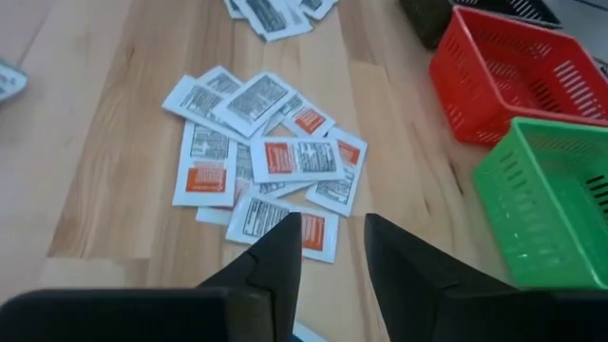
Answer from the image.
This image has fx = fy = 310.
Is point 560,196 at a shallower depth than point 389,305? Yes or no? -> No
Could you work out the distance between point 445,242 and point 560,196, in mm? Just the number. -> 142
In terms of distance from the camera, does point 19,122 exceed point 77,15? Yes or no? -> No
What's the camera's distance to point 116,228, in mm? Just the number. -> 155
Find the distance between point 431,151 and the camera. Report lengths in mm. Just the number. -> 251
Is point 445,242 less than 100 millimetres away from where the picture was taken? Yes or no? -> No
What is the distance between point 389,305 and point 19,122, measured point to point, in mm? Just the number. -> 205
